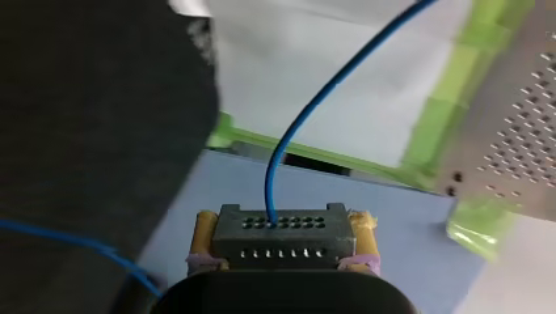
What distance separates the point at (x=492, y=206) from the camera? Roughly 52.8 cm
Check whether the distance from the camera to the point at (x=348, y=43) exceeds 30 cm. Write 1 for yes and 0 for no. 1
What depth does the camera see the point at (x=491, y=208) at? Roughly 53.2 cm
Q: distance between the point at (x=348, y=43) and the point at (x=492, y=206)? Roughly 30.0 cm
